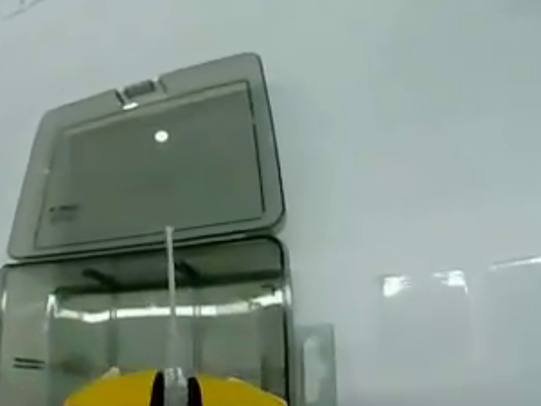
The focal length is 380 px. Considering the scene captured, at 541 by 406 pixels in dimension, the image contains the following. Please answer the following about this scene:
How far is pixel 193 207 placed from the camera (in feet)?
0.633

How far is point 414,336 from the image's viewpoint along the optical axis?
174 millimetres

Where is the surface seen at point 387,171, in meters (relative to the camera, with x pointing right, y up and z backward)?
(0.067, 0.017, -0.210)

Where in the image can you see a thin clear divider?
(169,295)

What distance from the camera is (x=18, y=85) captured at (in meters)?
0.309

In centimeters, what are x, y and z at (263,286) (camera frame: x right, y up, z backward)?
(-0.3, -4.4, -19.7)

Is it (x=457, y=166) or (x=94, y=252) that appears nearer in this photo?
(x=94, y=252)

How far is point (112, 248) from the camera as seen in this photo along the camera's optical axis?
178 millimetres

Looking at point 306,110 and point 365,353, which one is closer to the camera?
point 365,353

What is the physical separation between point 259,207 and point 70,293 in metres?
0.134

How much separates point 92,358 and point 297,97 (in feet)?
0.674

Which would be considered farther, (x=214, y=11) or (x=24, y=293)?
(x=214, y=11)

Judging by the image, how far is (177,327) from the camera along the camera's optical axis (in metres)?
0.190

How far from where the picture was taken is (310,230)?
205mm

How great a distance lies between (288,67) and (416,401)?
21.7 centimetres

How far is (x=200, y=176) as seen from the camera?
0.662 ft

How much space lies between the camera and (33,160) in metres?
0.220
